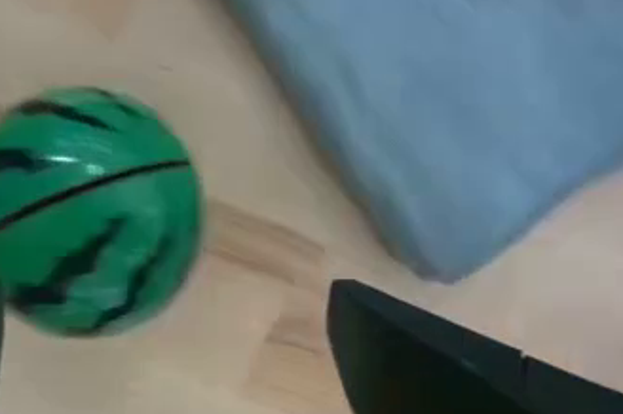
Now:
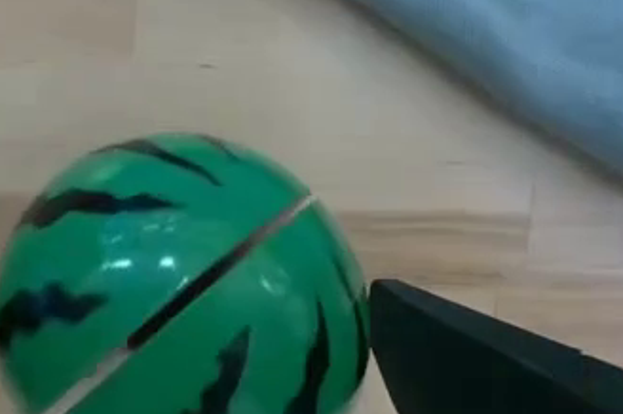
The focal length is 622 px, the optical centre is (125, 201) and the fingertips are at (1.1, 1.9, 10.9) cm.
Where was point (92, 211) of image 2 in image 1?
[60, 116]
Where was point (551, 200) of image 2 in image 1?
[343, 240]
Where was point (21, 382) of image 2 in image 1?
out of view
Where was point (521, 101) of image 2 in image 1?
[347, 169]
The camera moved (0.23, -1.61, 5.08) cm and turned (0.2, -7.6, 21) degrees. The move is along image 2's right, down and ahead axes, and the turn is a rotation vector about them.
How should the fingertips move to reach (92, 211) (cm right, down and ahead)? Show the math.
In image 1: (60, 116)
Lens distortion: small
Corrected for the turn = (60, 116) rotated by (-0.2, 7.6, -21) degrees = (115, 133)
Disparity in y = 133 - 211 = -78 px
Pixels from centre = 133 - 201 = -68 px
Depth = (focal length * move down - pixels from centre * move ahead) / disparity = (622 * (-1.61) - (-68) * 5.08) / (-78) = (-1001.42 - (-345.44)) / (-78) = -655.98 / (-78) = 8.4 cm
Right of the camera = (x - centre x) * depth / focal length = (92 - 125) * 8.4 / 622 = -0.4 cm
Down from the camera = (y - centre y) * depth / focal length = (211 - 201) * 8.4 / 622 = 0.1 cm
Offset = (right, down, depth) - fingertips = (-0.4, 0.1, 8.4) - (1.1, 1.9, 10.9) = (-1.5, -1.8, -2.5) cm
Between the fingers? no
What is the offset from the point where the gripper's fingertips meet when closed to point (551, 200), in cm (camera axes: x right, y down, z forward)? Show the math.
In image 1: (343, 240)
Lens distortion: small
Corrected for the turn = (343, 240) rotated by (-0.2, 7.6, -21) degrees = (439, 143)
Disparity in x = 439 - 551 = -112 px
Pixels from centre = 439 - 125 = 314 px
Depth = (focal length * move right - pixels from centre * move ahead) / disparity = (622 * 0.23 - 314 * 5.08) / (-112) = (143.06 - 1595.12) / (-112) = -1452.06 / (-112) = 13.0 cm
Right of the camera = (x - centre x) * depth / focal length = (551 - 125) * 13.0 / 622 = 8.9 cm
Down from the camera = (y - centre y) * depth / focal length = (200 - 201) * 13.0 / 622 = 0.0 cm
Offset = (right, down, depth) - fingertips = (8.9, 0.0, 13.0) - (1.1, 1.9, 10.9) = (7.8, -1.9, 2.1) cm
Between the fingers? no
